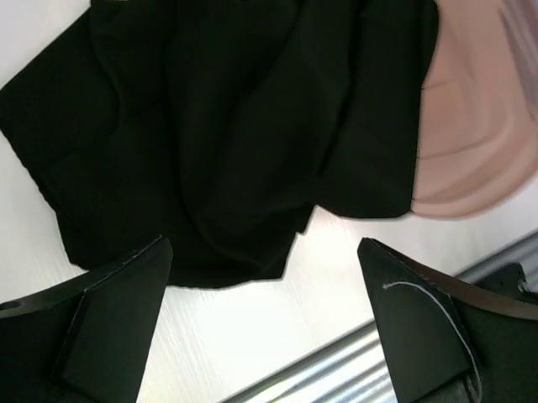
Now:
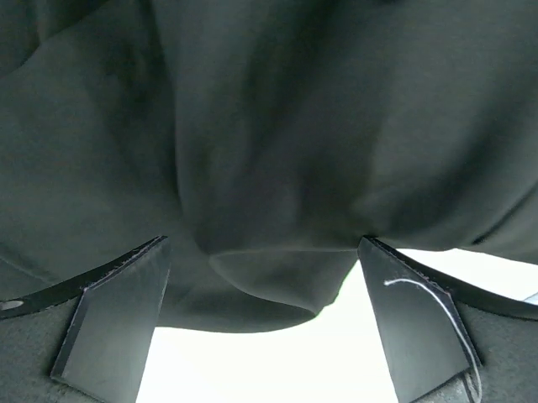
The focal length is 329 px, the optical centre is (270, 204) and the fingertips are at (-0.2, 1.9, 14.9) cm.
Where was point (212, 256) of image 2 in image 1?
[199, 216]
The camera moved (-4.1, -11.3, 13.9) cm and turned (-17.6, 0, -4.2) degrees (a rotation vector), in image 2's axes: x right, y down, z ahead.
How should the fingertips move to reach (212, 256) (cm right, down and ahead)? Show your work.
Match in image 1: (199, 216)
Lens distortion: small
Corrected for the turn = (199, 216) rotated by (17.6, 0, 4.2) degrees = (199, 107)
Shift in y = 107 - 256 = -149 px
Pixels from centre = 107 - 204 = -97 px
Depth = (focal length * move down - pixels from centre * move ahead) / shift = (329 * (-11.3) - (-97) * 13.9) / (-149) = (-3717.7 - (-1348.3)) / (-149) = -2369.4 / (-149) = 15.9 cm
Right of the camera = (x - centre x) * depth / focal length = (212 - 270) * 15.9 / 329 = -2.8 cm
Down from the camera = (y - centre y) * depth / focal length = (256 - 204) * 15.9 / 329 = 2.5 cm
From the fingertips = (right, down, depth) - fingertips = (-2.8, 2.5, 15.9) - (-0.2, 1.9, 14.9) = (-2.6, 0.6, 1.0) cm
Would the fingertips close on that exact spot? maybe
